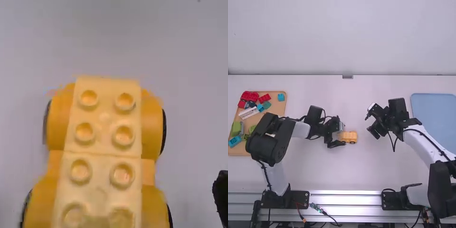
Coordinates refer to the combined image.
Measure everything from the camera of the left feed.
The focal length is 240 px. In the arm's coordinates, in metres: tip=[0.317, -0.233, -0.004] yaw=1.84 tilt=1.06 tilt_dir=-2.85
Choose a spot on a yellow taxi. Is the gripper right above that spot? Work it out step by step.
Yellow taxi: pixel (103, 133)
Spot straight below the gripper: (97, 184)
Gap right in the picture ≈ 0.003 m
Gap up in the picture ≈ 0.019 m
Picture right, in the arm's axes = (cos(yaw), sin(yaw)) = (cos(1.84), sin(1.84)) = (-0.266, 0.964)
Picture up, in the arm's axes = (-sin(yaw), cos(yaw)) = (-0.964, -0.266)
Move = gap right * picture right + gap up * picture up = 0.003 * (-0.266, 0.964) + 0.019 * (-0.964, -0.266) = (-0.019, -0.002) m
Goal = tip + move = (0.317, -0.233) + (-0.019, -0.002) = (0.298, -0.235) m
Distance to move = sqrt((-0.019)^2 + (-0.002)^2) = 0.019 m
Lined up (within 0.02 m)? 0.019 < 0.02, so yes
